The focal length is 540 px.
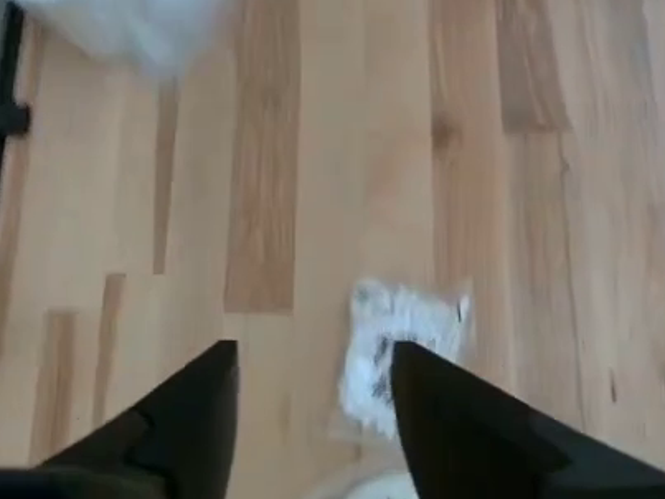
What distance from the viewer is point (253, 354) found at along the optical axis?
1.097 ft

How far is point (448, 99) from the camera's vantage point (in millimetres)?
367

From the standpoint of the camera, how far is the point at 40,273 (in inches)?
14.20

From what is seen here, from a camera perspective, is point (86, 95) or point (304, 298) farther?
point (86, 95)

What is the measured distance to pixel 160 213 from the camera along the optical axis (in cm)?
36.4

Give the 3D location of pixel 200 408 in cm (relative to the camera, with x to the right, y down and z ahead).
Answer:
(-1.9, 2.2, 7.2)

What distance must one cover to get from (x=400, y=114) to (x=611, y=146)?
0.128 m

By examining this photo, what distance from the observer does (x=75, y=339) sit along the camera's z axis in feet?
1.137

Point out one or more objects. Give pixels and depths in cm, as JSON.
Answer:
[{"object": "printed packet", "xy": [373, 351], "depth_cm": 30.0}]

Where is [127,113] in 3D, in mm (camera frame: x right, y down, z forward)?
(-154, -102, 387)

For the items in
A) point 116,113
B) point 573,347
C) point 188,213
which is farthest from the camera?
point 116,113

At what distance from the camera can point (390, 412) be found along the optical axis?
297 millimetres

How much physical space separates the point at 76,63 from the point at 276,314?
0.259 metres

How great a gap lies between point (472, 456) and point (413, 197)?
11.32 inches

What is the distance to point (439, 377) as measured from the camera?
8.7 cm

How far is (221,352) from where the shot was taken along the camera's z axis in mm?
95

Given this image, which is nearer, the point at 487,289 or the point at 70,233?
the point at 487,289

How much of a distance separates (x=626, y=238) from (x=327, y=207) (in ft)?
0.580
